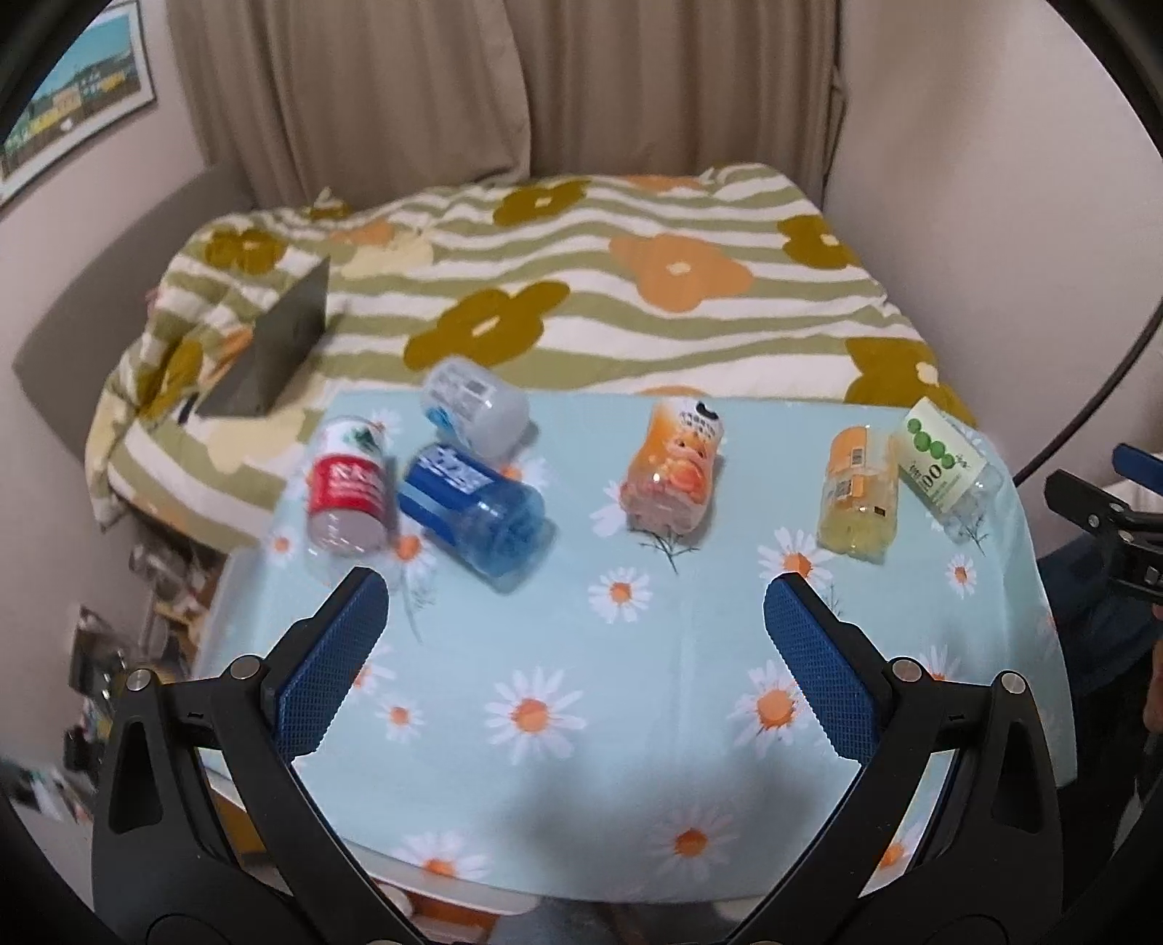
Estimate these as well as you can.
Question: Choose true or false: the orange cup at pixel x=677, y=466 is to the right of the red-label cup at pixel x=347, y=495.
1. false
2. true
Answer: 2.

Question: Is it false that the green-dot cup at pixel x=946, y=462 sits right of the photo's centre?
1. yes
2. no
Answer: 2.

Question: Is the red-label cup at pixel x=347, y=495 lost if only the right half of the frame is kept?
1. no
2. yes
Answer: 2.

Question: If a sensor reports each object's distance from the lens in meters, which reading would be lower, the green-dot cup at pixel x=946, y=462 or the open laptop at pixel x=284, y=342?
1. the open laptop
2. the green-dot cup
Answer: 2.

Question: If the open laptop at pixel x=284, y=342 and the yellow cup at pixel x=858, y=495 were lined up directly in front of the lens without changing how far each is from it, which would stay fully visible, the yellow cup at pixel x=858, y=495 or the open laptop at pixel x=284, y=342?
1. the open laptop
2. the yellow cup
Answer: 2.

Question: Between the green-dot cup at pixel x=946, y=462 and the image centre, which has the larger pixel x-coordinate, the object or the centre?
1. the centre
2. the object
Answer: 2.

